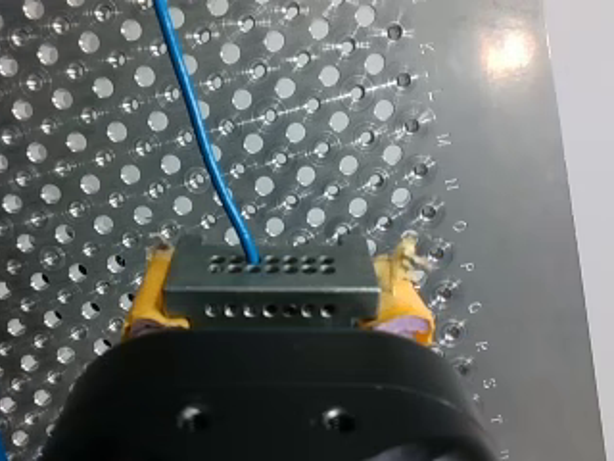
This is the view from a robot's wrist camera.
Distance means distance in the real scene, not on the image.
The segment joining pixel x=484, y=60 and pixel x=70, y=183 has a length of 0.20 meters.
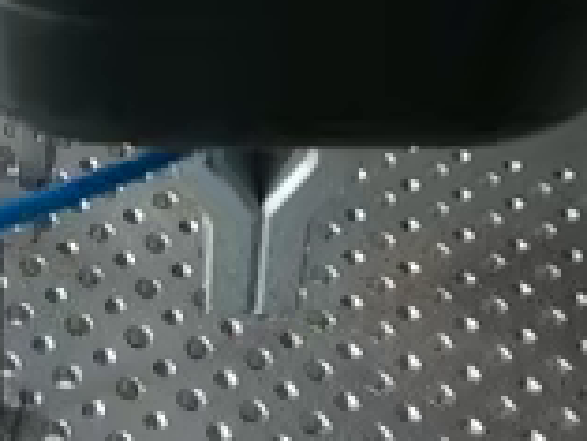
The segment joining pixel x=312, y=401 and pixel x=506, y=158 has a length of 0.14 meters.
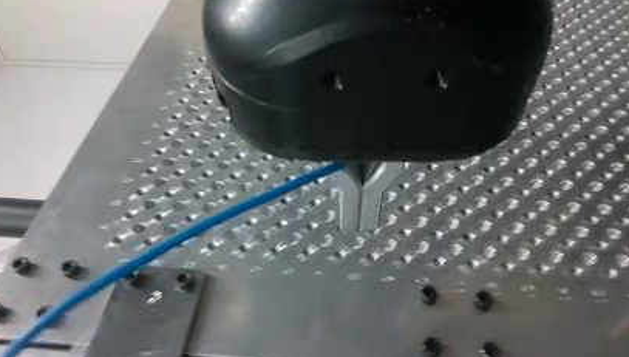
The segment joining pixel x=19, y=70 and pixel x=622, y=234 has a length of 1.86 meters.
